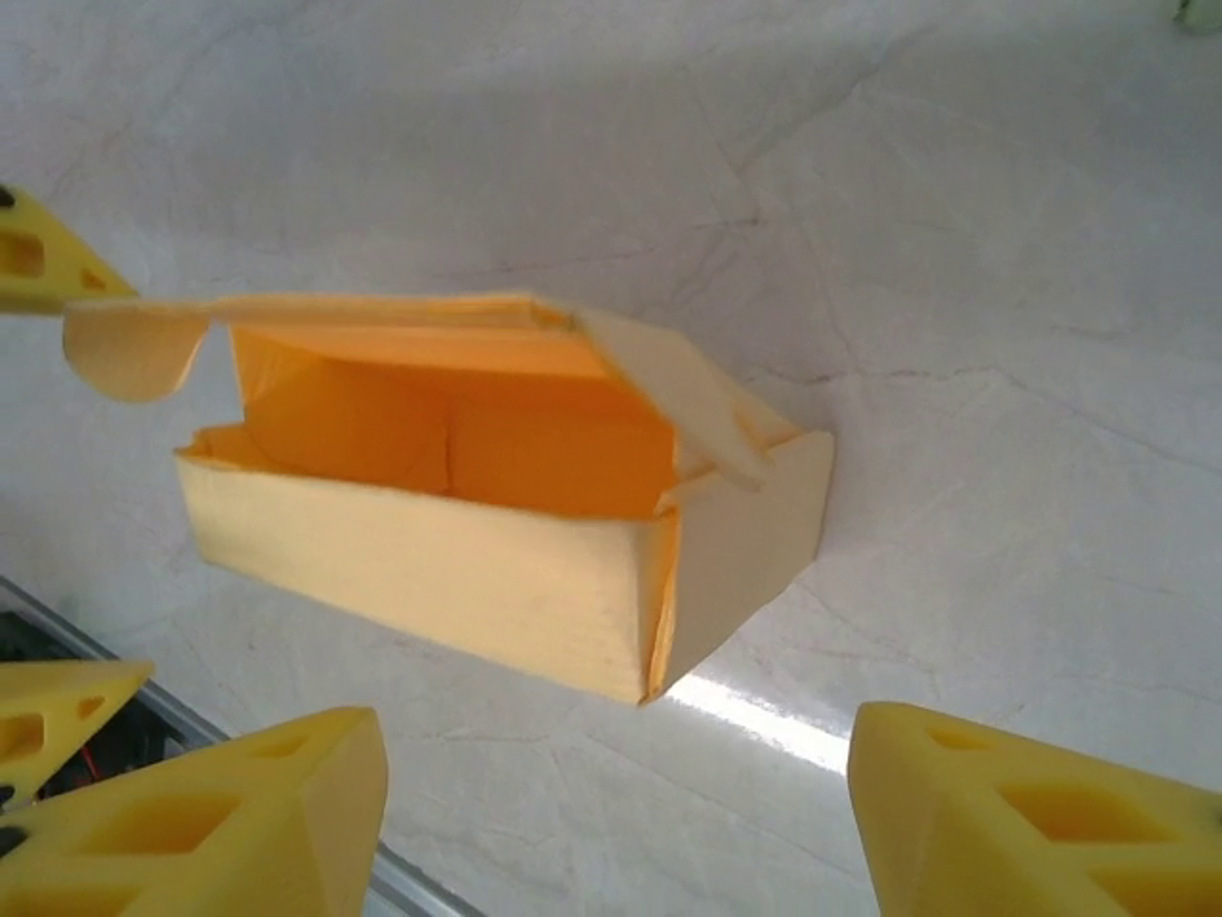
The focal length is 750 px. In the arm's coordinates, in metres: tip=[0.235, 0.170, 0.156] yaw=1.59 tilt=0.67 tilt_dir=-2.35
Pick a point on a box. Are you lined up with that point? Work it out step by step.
Box: pixel (478, 554)
Spot straight below the gripper: (855, 576)
Error right in the picture ~ -0.054 m
Error up in the picture ~ 0.016 m
Picture right, in the arm's axes = (cos(yaw), sin(yaw)) = (cos(1.59), sin(1.59)) = (-0.019, 1.000)
Picture up, in the arm's axes = (-sin(yaw), cos(yaw)) = (-1.000, -0.019)
Move = error right * picture right + error up * picture up = -0.054 * (-0.019, 1.000) + 0.016 * (-1.000, -0.019) = (-0.015, -0.054) m
Goal = tip + move = (0.235, 0.170) + (-0.015, -0.054) = (0.220, 0.116) m
Distance to move = sqrt((-0.015)**2 + (-0.054)**2) = 0.056 m
Lined up (within 0.02 m)? 0.056 >= 0.02, so no
